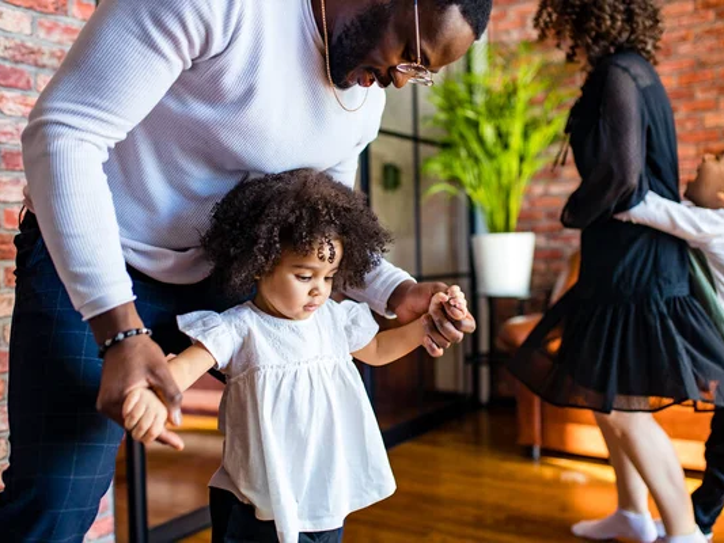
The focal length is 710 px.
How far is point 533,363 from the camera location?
208 cm

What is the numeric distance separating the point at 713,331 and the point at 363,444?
1.12 meters

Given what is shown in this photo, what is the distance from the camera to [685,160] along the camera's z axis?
11.6 ft

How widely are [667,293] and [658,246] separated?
0.13m

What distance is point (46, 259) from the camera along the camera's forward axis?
1004mm

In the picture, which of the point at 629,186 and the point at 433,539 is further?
the point at 433,539

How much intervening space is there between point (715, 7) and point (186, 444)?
10.3 ft

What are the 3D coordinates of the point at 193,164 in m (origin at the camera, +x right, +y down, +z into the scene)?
(-0.24, -0.15, 1.01)

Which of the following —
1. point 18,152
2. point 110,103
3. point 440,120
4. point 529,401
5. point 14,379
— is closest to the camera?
point 110,103

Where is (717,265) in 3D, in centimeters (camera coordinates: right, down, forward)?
(94, -2, 185)

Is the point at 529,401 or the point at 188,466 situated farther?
the point at 529,401

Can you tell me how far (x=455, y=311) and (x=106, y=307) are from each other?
515 millimetres

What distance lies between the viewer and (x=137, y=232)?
1.03 metres

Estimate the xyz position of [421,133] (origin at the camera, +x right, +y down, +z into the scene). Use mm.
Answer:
(321, -740, 3806)

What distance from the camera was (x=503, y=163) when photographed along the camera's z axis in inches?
139

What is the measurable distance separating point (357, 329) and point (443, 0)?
0.56 m

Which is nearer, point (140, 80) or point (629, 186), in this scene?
point (140, 80)

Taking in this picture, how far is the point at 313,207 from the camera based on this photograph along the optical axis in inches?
42.3

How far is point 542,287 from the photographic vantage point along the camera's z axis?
395 cm

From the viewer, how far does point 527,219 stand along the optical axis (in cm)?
398

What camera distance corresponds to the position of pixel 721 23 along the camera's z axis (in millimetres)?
3390

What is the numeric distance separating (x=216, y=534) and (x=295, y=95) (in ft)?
2.39

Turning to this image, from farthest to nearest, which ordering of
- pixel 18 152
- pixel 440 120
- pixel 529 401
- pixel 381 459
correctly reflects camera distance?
pixel 440 120, pixel 529 401, pixel 18 152, pixel 381 459
